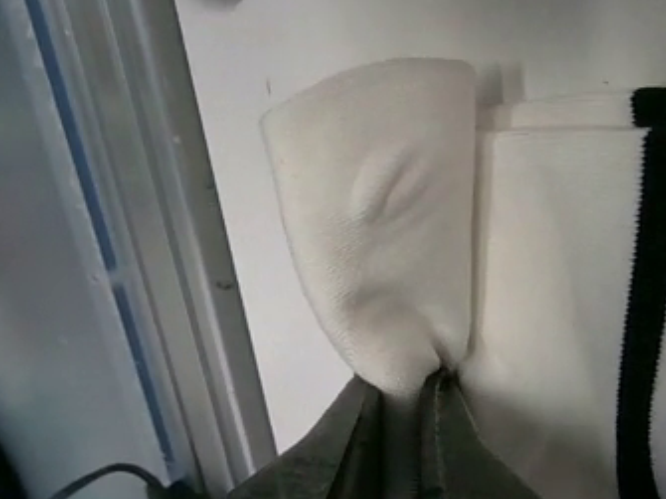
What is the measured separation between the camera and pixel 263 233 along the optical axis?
0.636 ft

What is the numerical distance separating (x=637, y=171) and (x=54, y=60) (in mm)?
205

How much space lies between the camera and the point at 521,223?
119mm

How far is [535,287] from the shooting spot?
0.395 ft

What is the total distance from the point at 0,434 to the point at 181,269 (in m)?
0.483

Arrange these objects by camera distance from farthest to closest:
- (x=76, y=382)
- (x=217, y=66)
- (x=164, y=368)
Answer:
1. (x=76, y=382)
2. (x=164, y=368)
3. (x=217, y=66)

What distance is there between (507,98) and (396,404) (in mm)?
55

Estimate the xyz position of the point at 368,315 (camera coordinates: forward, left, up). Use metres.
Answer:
(0.133, -0.006, -0.011)

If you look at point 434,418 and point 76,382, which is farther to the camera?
point 76,382

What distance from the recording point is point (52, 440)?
485 millimetres

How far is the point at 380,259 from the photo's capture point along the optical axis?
130mm

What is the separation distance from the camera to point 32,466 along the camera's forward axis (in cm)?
57.5

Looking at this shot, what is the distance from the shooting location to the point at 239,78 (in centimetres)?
17.9

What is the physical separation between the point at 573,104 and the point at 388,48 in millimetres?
40

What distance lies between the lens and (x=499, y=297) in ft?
0.419

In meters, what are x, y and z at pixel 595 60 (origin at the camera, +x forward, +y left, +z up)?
(0.104, -0.036, 0.026)

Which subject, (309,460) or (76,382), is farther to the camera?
(76,382)

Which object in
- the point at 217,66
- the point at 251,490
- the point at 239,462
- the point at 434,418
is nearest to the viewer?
the point at 251,490

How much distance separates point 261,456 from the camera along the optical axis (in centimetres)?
24.5

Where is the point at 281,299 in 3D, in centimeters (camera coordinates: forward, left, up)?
(19.8, 1.2, -1.3)

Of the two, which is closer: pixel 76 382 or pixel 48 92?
pixel 48 92

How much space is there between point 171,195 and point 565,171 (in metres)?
0.140

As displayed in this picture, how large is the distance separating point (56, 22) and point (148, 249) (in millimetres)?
71
